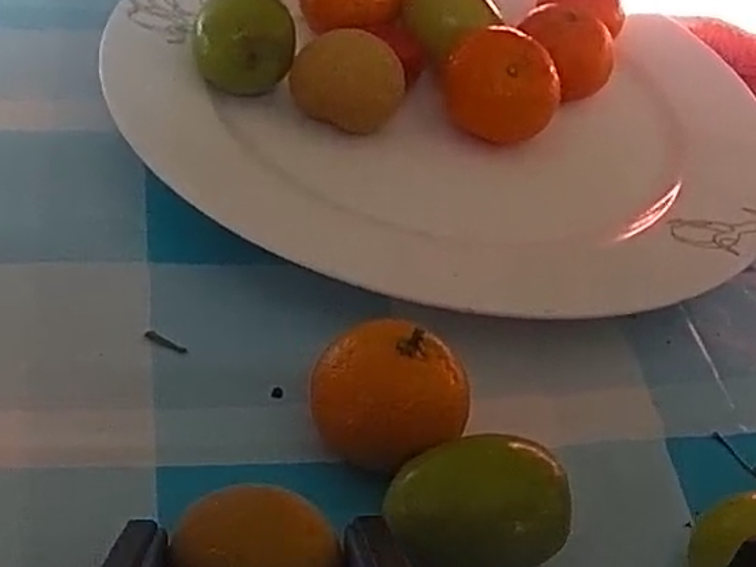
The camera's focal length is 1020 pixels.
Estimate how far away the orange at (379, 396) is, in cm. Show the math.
Actual span ≈ 3.0 cm
Edge pixels: (317, 430), (453, 356)
Apparent span = √((453 − 317)² + (430 − 356)²) = 155 px
Distance = focal length × actual span ÷ apparent span = 1020 × 3.0 ÷ 155 = 19.7 cm
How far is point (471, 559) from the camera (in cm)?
17.4
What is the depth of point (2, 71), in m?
0.291
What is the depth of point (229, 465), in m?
0.201
